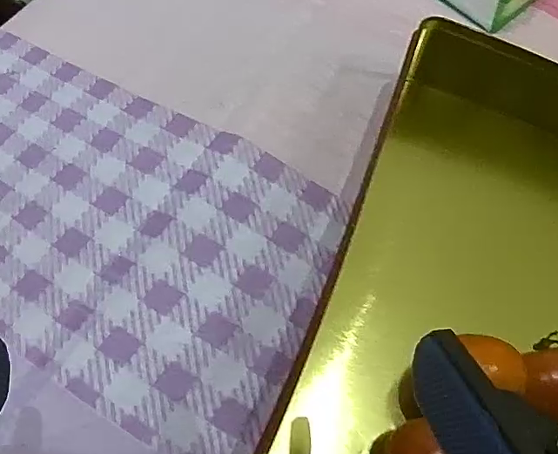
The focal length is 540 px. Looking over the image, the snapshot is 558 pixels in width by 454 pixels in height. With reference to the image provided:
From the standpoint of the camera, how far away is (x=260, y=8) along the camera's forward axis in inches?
12.21

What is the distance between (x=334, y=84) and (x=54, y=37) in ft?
0.54

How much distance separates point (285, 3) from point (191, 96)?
0.10 meters

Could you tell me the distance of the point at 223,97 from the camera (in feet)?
0.88

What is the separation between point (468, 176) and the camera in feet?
0.85

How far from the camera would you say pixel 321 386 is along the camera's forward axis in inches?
7.87

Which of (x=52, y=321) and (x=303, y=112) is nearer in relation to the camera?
(x=52, y=321)

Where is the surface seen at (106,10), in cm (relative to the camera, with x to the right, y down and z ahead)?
(-10.4, -13.3, 29.7)

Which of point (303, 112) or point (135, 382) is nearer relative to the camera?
point (135, 382)

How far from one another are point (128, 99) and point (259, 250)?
0.11 meters

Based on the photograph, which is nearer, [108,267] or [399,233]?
[108,267]

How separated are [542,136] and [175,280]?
0.22 metres

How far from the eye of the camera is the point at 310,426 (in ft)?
0.63

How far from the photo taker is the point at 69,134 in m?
0.25

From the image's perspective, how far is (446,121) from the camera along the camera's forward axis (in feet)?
0.90

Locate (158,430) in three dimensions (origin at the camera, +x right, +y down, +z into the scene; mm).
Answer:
(-42, 76, 185)

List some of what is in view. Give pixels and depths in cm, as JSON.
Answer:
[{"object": "tin", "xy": [520, 187], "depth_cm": 25.9}]

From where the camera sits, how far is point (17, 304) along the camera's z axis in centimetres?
20.2
